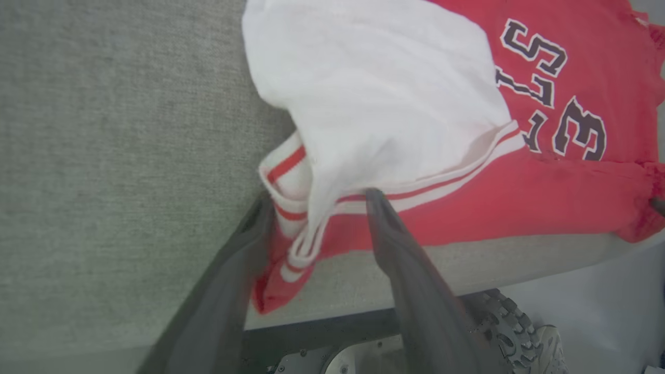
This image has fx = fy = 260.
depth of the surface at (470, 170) 0.15m
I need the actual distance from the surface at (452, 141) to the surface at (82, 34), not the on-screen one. 0.17m
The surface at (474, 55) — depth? 0.15m
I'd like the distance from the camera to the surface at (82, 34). 0.09m
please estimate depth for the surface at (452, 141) 0.14m
